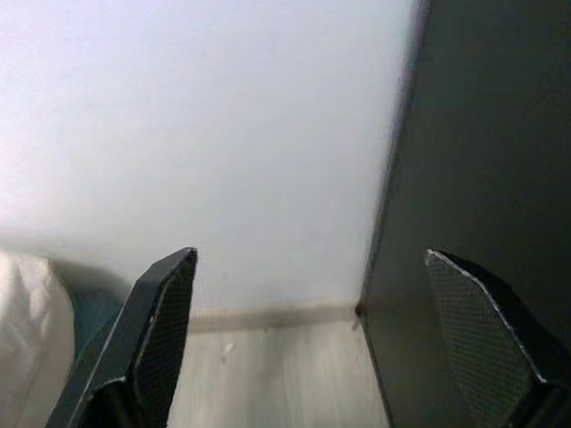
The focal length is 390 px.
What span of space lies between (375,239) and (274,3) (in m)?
0.38

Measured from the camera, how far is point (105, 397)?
2.51 inches

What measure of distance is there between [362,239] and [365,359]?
291mm

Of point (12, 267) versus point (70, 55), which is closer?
point (70, 55)

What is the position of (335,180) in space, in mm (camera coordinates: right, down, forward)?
(69, -47, 546)

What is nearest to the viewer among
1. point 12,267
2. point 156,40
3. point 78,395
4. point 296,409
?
point 78,395

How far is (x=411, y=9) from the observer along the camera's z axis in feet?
1.25

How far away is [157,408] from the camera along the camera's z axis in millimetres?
75

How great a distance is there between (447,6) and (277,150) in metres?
0.24

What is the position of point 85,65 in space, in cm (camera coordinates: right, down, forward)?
(-20.7, -15.4, 40.2)

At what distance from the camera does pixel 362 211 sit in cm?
59.9

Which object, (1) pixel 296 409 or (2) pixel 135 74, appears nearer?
(2) pixel 135 74

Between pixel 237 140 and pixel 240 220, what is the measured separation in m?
0.15

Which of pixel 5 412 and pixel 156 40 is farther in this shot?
pixel 5 412

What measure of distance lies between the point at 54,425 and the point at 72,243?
62.0cm

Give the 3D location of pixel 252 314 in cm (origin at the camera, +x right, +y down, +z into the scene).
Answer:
(-6.7, 21.0, 81.4)

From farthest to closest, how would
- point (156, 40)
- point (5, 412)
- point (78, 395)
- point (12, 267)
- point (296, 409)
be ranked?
point (296, 409) > point (12, 267) > point (5, 412) > point (156, 40) > point (78, 395)

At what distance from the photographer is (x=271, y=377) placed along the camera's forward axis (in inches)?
30.73

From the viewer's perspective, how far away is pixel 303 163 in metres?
0.52

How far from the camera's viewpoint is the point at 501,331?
0.08 m

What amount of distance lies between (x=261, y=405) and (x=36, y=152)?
0.58 meters

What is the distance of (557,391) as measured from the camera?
0.07 metres

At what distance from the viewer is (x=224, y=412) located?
0.74 metres
